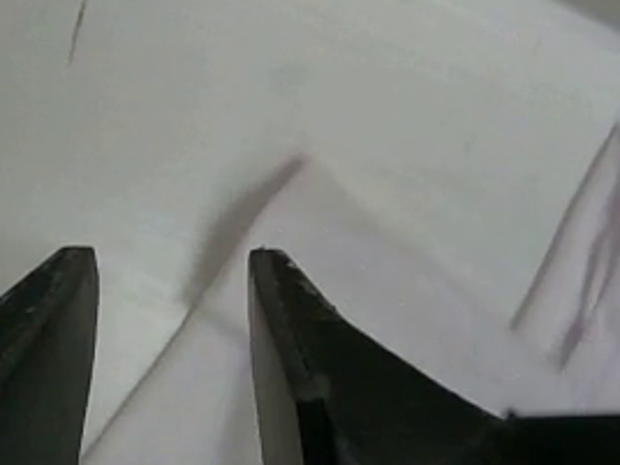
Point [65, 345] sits 122 millimeters from the camera.
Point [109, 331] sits 219 millimeters from the camera.
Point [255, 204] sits 237 millimeters from the camera.
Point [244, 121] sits 236 millimeters from the camera.
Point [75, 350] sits 130 millimeters from the camera.
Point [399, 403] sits 84 millimeters from the camera.
